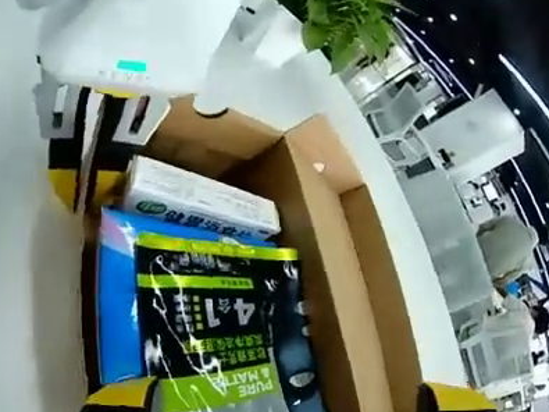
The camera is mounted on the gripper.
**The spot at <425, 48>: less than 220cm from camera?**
No

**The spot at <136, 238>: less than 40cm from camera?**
Yes

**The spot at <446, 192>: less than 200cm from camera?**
Yes

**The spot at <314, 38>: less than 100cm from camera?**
Yes

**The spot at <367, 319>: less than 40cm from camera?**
Yes

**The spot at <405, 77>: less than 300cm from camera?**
No

